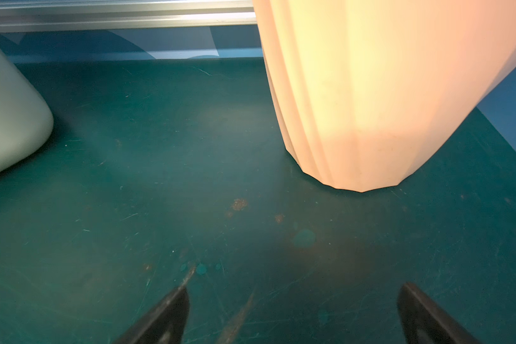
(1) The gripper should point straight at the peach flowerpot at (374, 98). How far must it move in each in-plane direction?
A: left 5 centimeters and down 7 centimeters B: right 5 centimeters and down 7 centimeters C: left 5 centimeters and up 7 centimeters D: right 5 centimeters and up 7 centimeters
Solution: D: right 5 centimeters and up 7 centimeters
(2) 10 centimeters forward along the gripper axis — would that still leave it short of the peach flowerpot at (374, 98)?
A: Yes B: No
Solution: B: No
